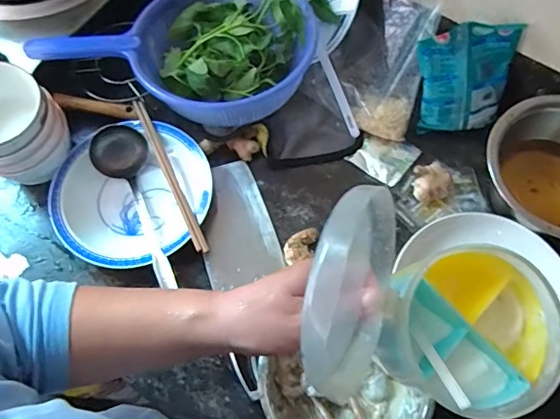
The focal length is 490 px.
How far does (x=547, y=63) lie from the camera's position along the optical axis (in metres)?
0.588

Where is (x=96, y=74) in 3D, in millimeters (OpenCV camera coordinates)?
(-267, -196, 705)

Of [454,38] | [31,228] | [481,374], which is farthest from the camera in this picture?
[31,228]

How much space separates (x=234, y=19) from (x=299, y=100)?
5.43 inches

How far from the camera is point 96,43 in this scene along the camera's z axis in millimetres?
609

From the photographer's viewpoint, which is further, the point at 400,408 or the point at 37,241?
the point at 37,241

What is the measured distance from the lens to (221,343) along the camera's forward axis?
33.3 cm

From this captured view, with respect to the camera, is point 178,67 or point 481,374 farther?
point 178,67

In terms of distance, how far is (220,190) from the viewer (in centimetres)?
63.9

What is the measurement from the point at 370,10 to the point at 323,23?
10.1 cm

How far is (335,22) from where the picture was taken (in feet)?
2.165

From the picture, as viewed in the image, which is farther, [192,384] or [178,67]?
[178,67]

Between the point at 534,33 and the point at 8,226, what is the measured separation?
695 millimetres

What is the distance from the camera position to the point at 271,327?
32.3 centimetres

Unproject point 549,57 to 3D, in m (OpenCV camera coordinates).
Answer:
(0.322, -0.182, 0.580)

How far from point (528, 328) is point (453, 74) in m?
0.351

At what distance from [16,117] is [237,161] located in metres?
0.286

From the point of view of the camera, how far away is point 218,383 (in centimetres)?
55.7

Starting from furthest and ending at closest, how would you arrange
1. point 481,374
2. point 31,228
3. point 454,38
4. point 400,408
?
1. point 31,228
2. point 454,38
3. point 400,408
4. point 481,374

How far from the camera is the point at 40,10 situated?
2.198 ft

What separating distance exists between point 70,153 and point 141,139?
0.315 feet

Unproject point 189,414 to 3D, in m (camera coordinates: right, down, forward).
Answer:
(-0.100, 0.229, 0.541)

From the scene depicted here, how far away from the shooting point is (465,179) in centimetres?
64.4
